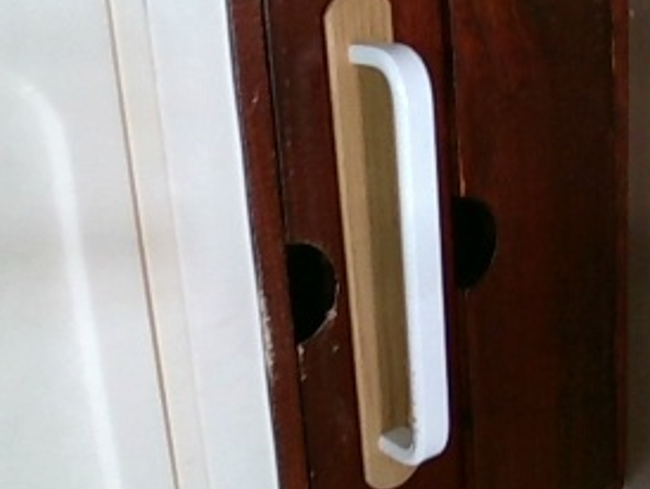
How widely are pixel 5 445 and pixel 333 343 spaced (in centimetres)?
12.2

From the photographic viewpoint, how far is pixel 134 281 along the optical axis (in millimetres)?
313

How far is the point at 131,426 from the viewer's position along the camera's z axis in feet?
1.073

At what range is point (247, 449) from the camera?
35.5 centimetres

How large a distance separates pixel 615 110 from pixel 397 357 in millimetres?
156

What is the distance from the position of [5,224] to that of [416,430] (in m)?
0.170

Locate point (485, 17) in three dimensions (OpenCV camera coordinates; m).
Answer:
(0.064, -0.091, 0.360)

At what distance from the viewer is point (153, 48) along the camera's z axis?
29.5 cm

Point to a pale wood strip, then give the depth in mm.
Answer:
[366,240], 353 mm

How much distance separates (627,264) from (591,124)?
0.078 metres

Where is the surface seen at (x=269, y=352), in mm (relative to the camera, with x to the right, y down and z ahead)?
(-20, 40, 346)

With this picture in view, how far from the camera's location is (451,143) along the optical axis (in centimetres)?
37.0

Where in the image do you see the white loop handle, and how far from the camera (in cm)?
(411, 250), 33.2 cm

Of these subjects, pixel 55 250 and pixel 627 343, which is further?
pixel 627 343

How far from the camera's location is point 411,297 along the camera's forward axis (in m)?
0.339

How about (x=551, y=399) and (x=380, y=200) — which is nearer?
(x=380, y=200)

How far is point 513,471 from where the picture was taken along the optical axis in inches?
17.41

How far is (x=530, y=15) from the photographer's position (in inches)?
14.66

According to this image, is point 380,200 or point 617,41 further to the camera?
point 617,41
